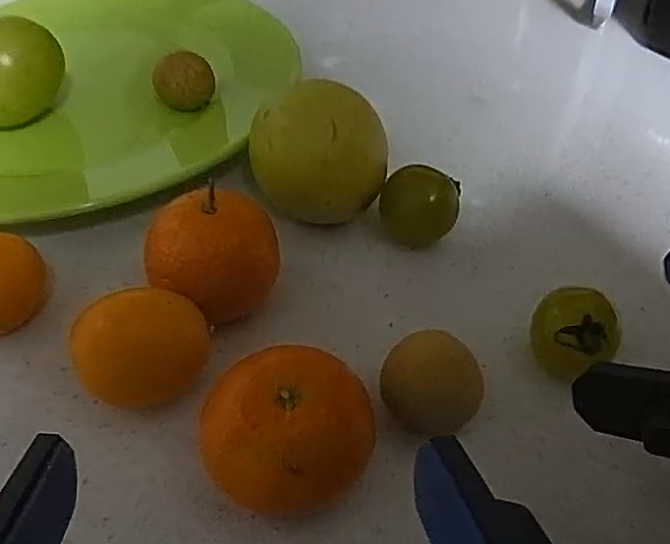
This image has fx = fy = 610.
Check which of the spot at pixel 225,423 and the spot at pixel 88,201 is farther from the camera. the spot at pixel 88,201
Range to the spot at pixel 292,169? about 19.1 cm
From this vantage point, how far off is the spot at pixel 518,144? about 27.3 cm
